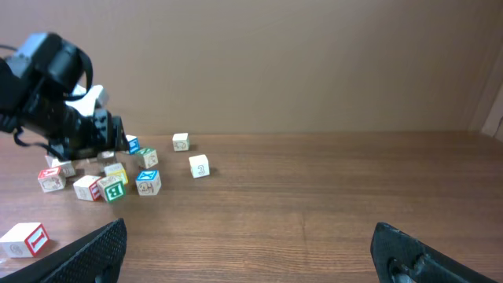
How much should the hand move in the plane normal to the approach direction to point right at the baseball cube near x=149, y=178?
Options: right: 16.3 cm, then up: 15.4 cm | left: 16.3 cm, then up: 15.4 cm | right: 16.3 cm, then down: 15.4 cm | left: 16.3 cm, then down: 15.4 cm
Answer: left: 16.3 cm, then down: 15.4 cm
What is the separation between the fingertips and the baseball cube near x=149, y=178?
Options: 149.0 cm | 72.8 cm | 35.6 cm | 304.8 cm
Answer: 35.6 cm
